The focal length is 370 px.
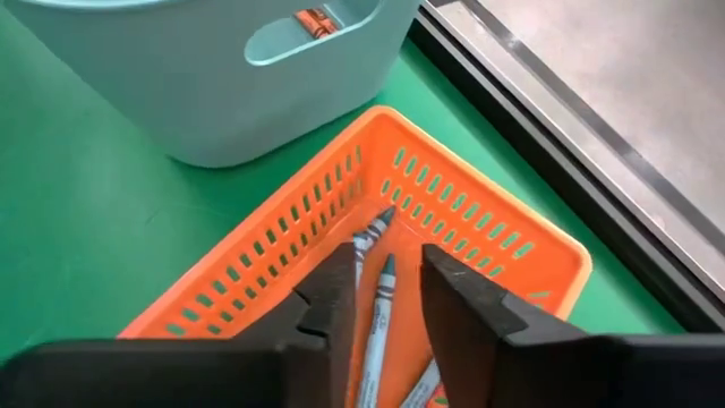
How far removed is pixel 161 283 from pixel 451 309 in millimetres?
157

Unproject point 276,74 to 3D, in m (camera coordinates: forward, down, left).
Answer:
(0.153, -0.053, 0.035)

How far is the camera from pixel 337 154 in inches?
6.27

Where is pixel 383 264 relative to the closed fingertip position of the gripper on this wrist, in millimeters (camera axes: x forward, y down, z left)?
(83, 14, -1)

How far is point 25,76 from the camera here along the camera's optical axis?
0.750 feet

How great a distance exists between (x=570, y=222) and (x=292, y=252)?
0.16 m

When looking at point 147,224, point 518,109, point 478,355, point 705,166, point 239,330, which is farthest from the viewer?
point 705,166

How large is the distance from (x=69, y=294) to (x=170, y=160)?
0.272 feet

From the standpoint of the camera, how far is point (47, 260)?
181mm

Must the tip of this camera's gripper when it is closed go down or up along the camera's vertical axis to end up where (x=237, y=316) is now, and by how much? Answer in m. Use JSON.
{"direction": "down", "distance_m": 0.033}

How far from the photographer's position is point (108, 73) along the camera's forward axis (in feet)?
0.38

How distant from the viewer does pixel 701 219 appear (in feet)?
4.04

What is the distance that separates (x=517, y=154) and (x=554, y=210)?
4.2 centimetres

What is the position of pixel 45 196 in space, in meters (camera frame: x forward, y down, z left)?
(0.195, -0.003, 0.169)

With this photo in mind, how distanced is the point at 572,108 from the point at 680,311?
1432mm

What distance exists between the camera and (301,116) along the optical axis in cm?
19.5

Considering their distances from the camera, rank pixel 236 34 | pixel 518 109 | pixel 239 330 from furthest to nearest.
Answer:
pixel 518 109 → pixel 239 330 → pixel 236 34

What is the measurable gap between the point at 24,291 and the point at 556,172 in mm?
287

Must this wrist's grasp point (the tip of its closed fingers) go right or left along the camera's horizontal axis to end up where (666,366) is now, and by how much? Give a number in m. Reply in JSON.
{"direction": "right", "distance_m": 0.019}

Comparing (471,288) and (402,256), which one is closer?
(471,288)

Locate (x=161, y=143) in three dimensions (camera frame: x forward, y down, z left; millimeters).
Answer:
(175, -28, 96)

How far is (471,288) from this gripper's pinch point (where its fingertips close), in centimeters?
3.4

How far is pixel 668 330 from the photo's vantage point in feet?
0.64

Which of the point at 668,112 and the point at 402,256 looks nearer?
the point at 402,256

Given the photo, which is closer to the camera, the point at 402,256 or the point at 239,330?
the point at 239,330

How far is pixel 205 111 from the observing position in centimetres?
15.0

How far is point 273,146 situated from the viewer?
0.679 feet
